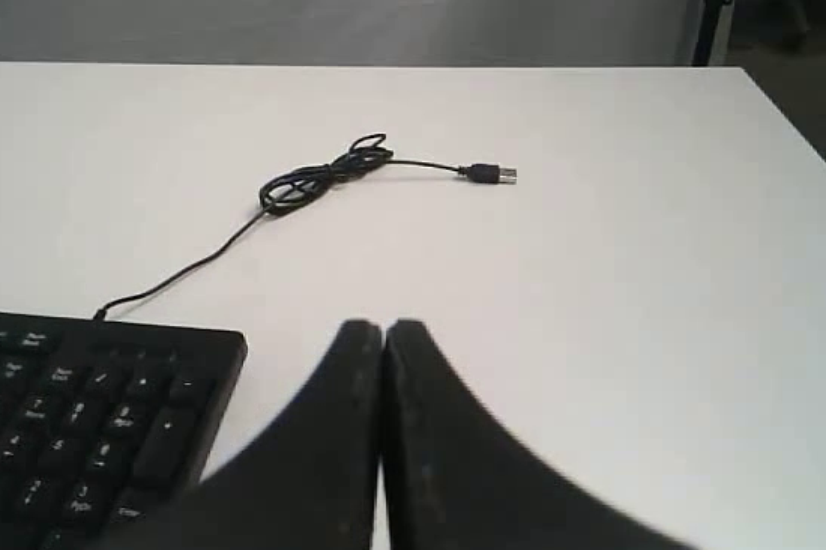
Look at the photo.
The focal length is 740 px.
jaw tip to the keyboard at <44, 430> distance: 22.5 cm
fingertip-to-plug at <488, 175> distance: 37.2 cm
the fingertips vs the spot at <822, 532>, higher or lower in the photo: higher
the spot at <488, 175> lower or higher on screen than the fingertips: higher
